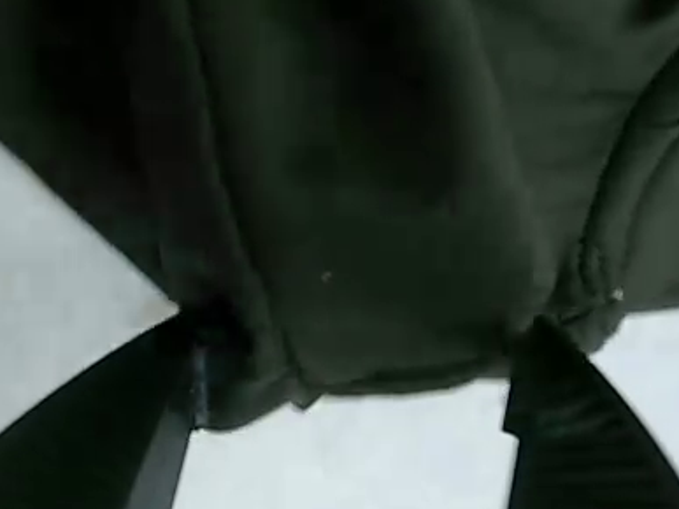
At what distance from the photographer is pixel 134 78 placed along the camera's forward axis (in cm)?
12.0

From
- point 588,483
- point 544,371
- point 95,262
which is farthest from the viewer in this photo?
point 95,262

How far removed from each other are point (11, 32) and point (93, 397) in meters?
0.060

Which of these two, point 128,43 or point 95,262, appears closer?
point 128,43

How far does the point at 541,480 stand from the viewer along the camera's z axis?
0.094 meters

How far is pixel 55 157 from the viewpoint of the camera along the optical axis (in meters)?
0.132

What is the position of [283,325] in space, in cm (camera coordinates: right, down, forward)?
(-0.9, 1.2, 13.1)

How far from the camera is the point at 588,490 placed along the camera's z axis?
9.3 cm

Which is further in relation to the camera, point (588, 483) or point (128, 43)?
point (128, 43)

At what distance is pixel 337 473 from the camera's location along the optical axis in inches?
6.51

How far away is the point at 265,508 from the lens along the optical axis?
16.7 cm

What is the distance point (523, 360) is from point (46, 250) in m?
0.085

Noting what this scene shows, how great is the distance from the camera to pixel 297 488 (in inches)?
6.54

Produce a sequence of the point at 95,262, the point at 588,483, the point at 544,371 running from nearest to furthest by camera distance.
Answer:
the point at 588,483 < the point at 544,371 < the point at 95,262

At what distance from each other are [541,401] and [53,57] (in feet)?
0.295

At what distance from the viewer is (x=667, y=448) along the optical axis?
0.169 metres

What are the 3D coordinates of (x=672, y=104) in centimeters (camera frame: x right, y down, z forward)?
(5.2, -2.4, 12.9)

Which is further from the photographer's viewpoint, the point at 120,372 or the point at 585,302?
the point at 585,302

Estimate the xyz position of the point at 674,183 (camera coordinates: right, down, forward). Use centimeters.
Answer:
(5.5, -1.2, 13.6)

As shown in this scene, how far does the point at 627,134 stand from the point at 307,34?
0.178 ft

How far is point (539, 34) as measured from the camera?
0.124m

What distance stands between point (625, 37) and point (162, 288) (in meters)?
0.088
